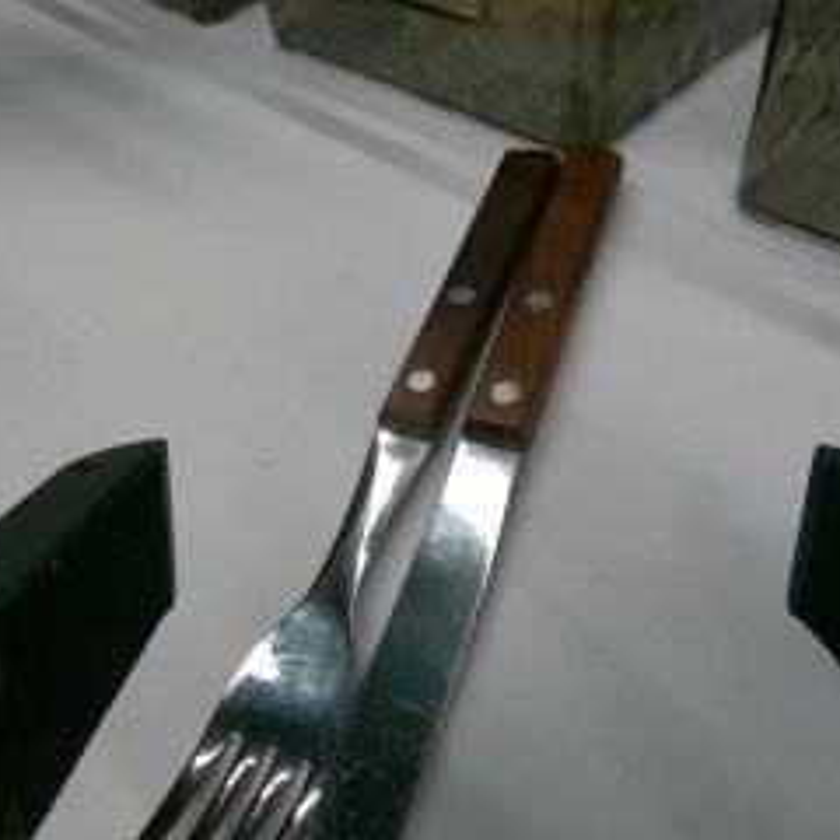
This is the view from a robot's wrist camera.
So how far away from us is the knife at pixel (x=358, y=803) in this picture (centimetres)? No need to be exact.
About 12 cm.

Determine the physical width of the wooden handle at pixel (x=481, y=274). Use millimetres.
About 14 mm.

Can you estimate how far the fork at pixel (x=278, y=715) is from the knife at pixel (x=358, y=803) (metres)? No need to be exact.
About 0.02 m.

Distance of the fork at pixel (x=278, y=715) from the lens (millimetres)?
About 127 mm.

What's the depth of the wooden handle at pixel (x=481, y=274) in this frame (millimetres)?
About 178 mm.

